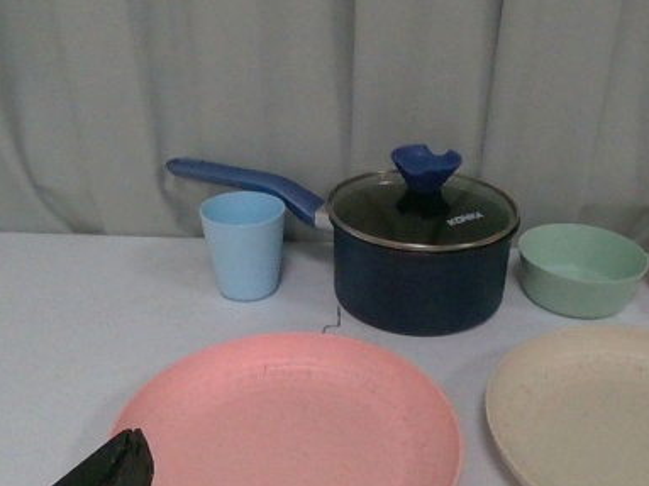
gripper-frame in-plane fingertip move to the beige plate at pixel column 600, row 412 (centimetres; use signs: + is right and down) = 17.5, 25.2
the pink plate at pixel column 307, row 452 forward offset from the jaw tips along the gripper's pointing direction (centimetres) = 26.3
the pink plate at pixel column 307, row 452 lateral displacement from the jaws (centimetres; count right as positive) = -3.7
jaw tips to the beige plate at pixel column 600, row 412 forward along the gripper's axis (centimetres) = 30.6
